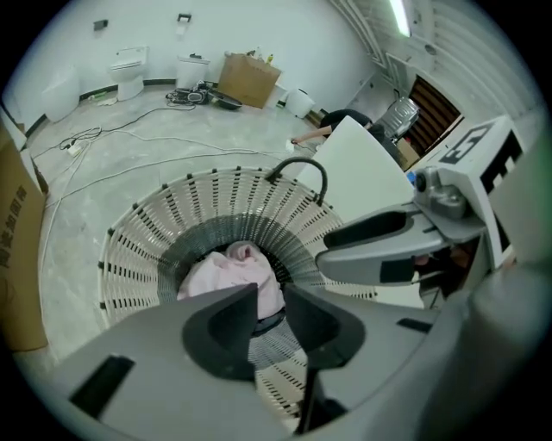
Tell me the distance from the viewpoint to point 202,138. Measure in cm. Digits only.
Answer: 75.9
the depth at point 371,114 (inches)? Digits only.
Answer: 113.3
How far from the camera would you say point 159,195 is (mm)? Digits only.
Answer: 154
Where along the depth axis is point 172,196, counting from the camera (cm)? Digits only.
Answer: 17.2
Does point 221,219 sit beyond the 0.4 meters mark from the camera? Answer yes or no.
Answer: No
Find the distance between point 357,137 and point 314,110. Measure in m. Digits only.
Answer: 3.849
